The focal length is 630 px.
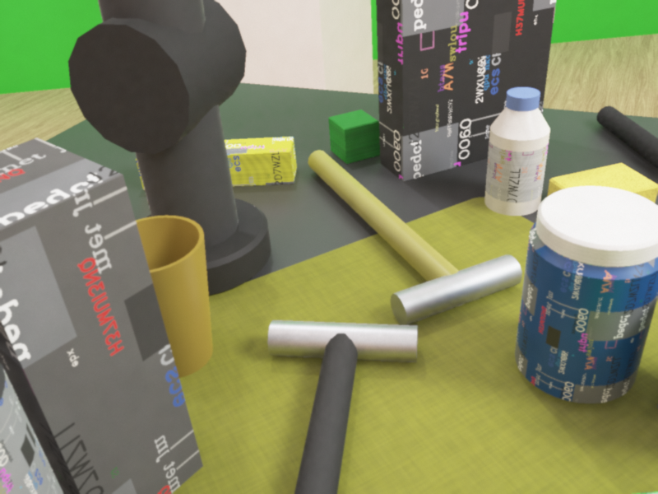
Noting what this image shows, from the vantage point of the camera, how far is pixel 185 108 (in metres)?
0.456

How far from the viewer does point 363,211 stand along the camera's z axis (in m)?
0.627

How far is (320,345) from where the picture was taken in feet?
1.522

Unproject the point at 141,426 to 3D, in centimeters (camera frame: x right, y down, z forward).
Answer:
(-10.4, 9.9, 34.9)

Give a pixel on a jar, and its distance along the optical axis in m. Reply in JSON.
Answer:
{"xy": [588, 293], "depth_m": 0.371}

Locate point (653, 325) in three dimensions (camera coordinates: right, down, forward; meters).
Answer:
(0.250, 0.060, 0.485)

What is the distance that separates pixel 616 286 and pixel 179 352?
0.295m

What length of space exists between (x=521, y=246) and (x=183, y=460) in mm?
360

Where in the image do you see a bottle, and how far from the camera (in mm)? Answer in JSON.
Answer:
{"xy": [517, 155], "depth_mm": 597}

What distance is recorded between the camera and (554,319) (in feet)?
1.294

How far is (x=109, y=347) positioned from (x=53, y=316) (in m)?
0.038

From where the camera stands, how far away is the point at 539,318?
40.6cm

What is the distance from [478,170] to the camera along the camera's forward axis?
0.721 meters

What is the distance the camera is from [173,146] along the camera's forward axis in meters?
0.501

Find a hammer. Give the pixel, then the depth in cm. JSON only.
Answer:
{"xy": [335, 384], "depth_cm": 42.1}

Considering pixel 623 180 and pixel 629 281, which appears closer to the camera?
pixel 629 281

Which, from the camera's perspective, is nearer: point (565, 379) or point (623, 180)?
point (565, 379)

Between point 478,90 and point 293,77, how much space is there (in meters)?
1.263

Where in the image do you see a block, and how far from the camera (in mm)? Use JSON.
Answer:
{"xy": [354, 136], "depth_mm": 743}

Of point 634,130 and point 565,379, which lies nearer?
point 565,379

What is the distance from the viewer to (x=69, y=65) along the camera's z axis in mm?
464
